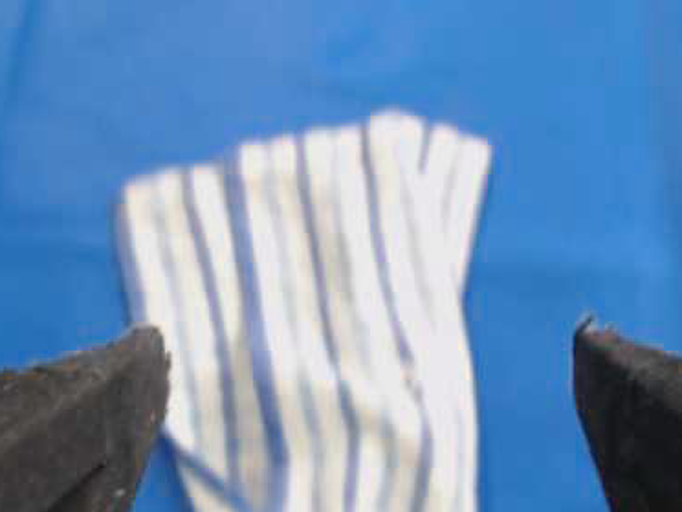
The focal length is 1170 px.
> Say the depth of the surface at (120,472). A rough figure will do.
That's 15 cm.
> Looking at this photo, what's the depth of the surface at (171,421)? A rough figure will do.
Estimated at 40 cm.
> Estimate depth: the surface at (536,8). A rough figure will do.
It's roughly 50 cm from the lens.
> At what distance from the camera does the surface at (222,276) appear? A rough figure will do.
The camera is 43 cm from the surface at (222,276).
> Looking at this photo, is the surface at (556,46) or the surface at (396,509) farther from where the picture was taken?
The more distant is the surface at (556,46).
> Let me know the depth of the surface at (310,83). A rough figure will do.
The depth is 49 cm.
